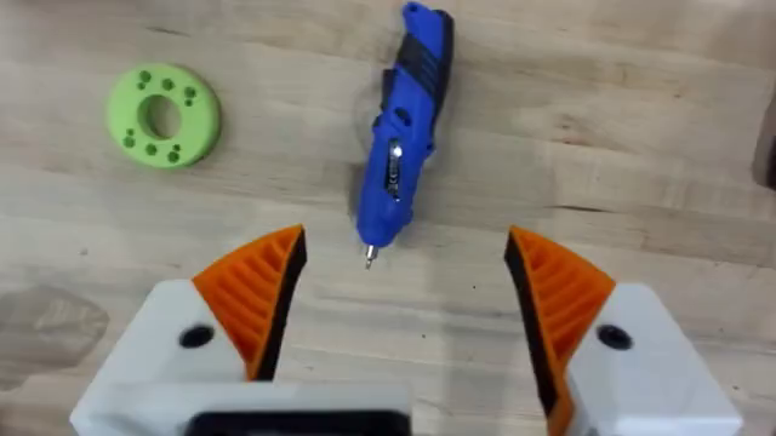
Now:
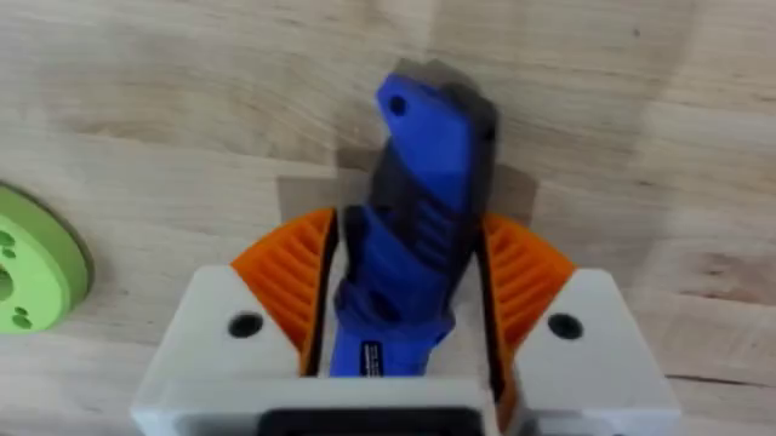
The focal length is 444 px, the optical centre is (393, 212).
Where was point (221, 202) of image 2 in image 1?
[308, 85]
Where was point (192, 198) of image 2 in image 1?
[292, 82]
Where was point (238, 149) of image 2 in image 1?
[324, 53]
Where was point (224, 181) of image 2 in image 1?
[313, 71]
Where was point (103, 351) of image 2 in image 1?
[203, 199]
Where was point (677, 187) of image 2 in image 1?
[540, 76]
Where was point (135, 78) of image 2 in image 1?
[278, 13]
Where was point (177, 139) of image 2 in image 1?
[292, 47]
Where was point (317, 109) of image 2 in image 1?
[369, 32]
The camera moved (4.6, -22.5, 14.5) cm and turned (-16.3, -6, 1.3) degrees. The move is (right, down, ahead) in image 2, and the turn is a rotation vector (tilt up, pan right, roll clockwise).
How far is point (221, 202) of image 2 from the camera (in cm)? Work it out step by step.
Match in image 1: (308, 85)
Lens distortion: small
Corrected for the turn = (308, 85) rotated by (16.3, 6, -1.3) degrees = (343, -63)
Parallax in y = -63 − 202 = -265 px
Pixels from centre = -63 − 212 = -275 px
Depth = (focal length × move down − pixels from centre × move ahead) ÷ parallax = (444 × (-22.5) − (-275) × 14.5) ÷ (-265) = (-9990 − (-3987.5)) ÷ (-265) = -6002.5 ÷ (-265) = 22.7 cm
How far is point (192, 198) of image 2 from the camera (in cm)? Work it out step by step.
Match in image 1: (292, 82)
Lens distortion: small
Corrected for the turn = (292, 82) rotated by (16.3, 6, -1.3) degrees = (325, -65)
Parallax in y = -65 − 198 = -263 px
Pixels from centre = -65 − 212 = -277 px
Depth = (focal length × move down − pixels from centre × move ahead) ÷ parallax = (444 × (-22.5) − (-277) × 14.5) ÷ (-263) = (-9990 − (-4016.5)) ÷ (-263) = -5973.5 ÷ (-263) = 22.7 cm
